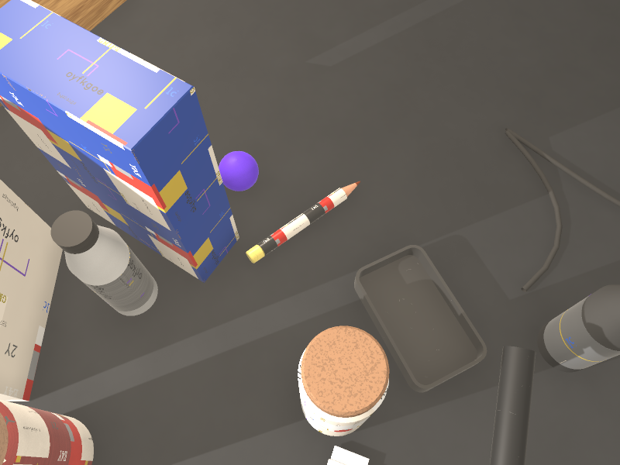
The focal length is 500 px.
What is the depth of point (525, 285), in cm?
49.4
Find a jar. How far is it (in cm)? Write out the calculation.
Location: (342, 380)
Opposite edges: (298, 380), (388, 380)
Size in pixels = 388 - 298 = 90 px
True size ~ 5.7 cm
Depth = focal length * true size / size in pixels = 500 * 5.7 / 90 = 31.7 cm
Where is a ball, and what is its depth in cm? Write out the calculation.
Location: (239, 170)
Opposite edges: (233, 151), (245, 190)
Size in pixels = sqrt((245 - 233)**2 + (190 - 151)**2) = 41 px
True size ~ 4.2 cm
Depth = focal length * true size / size in pixels = 500 * 4.2 / 41 = 51.2 cm
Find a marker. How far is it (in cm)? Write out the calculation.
Location: (299, 223)
Opposite edges: (248, 258), (359, 181)
Size in pixels = sqrt((359 - 248)**2 + (258 - 181)**2) = 135 px
True size ~ 14.7 cm
Depth = focal length * true size / size in pixels = 500 * 14.7 / 135 = 54.4 cm
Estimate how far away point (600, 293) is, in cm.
38.4
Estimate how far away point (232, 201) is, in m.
0.542
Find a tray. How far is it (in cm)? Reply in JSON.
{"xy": [418, 318], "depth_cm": 48.1}
